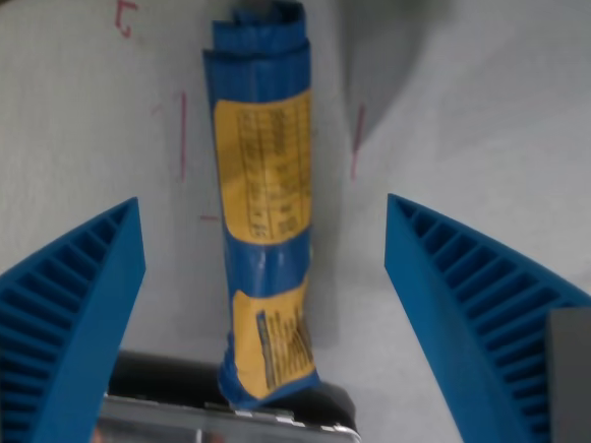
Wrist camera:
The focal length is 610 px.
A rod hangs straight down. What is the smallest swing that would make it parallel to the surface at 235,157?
about 55°
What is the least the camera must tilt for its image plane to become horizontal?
about 26°
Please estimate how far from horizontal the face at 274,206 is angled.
about 8°
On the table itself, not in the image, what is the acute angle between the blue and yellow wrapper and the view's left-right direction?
about 87°
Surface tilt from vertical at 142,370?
about 82°
